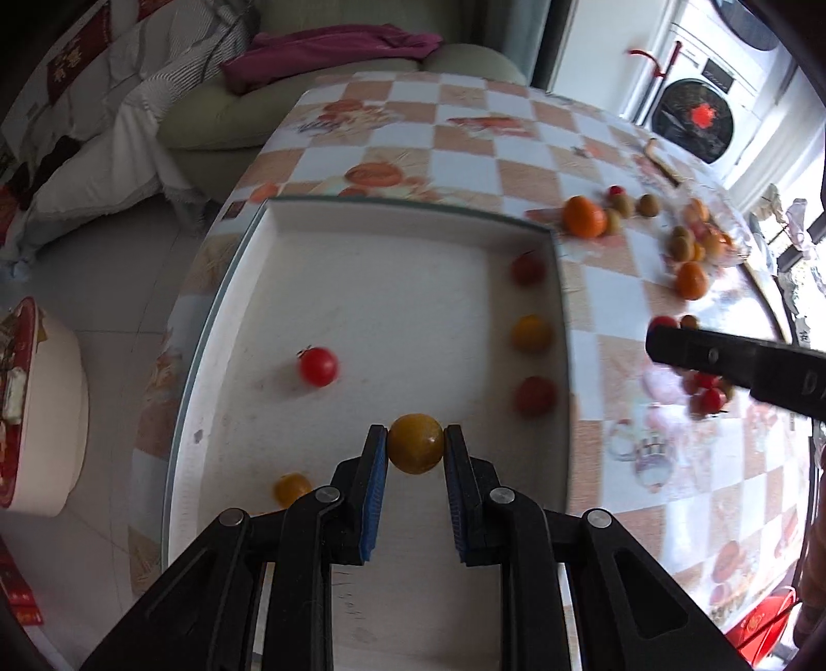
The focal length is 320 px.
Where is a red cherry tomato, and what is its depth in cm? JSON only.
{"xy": [316, 362], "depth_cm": 16.5}
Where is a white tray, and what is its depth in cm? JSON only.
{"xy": [414, 299], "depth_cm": 20.4}
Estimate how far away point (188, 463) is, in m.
0.142
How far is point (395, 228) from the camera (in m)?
0.217
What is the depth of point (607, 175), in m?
0.283
